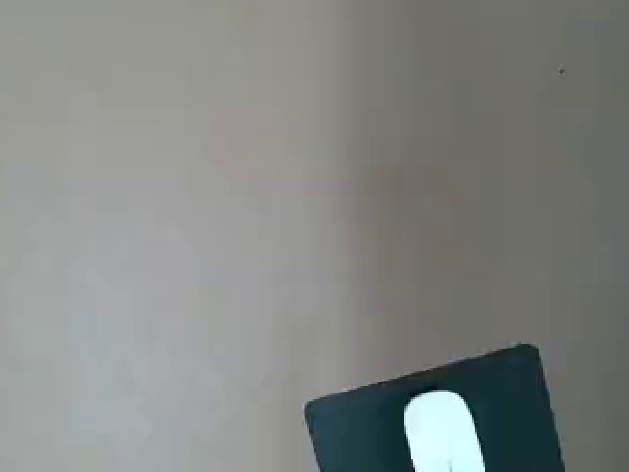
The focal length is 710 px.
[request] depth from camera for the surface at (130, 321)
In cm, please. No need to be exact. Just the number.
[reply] 59
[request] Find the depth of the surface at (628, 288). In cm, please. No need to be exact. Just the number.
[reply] 61
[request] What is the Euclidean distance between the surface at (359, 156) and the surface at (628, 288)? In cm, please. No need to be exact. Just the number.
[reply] 26
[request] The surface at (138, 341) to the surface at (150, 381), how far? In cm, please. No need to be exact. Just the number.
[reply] 4
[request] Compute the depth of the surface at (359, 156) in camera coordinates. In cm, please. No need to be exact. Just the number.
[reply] 59
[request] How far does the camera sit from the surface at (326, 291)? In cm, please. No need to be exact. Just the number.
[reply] 60
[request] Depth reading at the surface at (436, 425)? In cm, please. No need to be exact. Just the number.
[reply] 59
